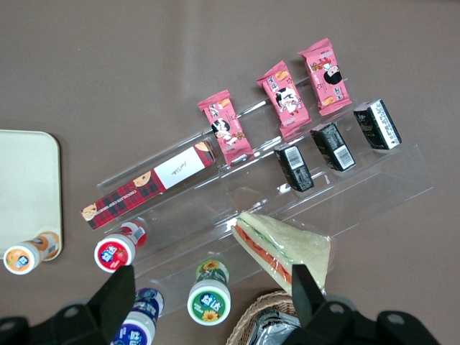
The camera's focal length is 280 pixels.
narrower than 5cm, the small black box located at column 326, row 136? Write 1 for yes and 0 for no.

1

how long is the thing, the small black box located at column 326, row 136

I'd put the small black box located at column 326, row 136 at 0.077m.

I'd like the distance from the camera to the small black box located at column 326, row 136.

Its depth is about 0.407m.

